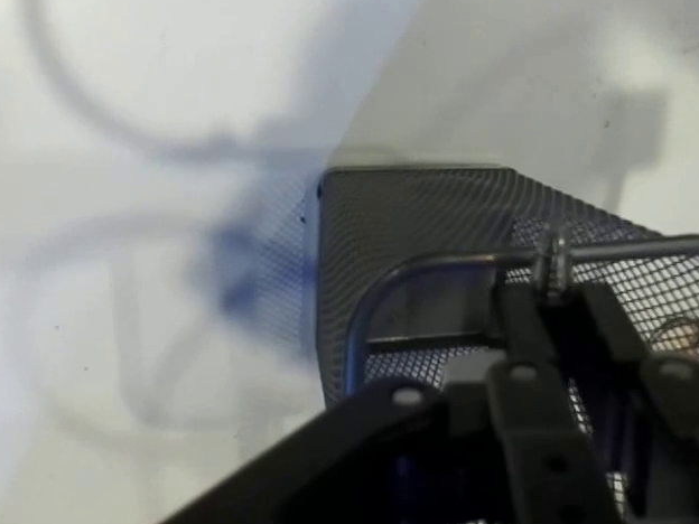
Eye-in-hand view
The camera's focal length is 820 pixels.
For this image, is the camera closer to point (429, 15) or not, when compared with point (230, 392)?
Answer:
yes
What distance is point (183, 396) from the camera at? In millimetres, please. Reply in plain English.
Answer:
Seen from the camera, point (183, 396) lies at a depth of 291 mm.
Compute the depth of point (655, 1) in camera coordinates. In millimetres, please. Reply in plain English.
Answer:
The depth of point (655, 1) is 270 mm.
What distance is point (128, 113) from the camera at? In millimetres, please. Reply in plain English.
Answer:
In camera coordinates, point (128, 113) has a depth of 247 mm.
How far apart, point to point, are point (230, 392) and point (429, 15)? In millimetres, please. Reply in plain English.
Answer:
The estimated distance from point (429, 15) to point (230, 392) is 146 mm.
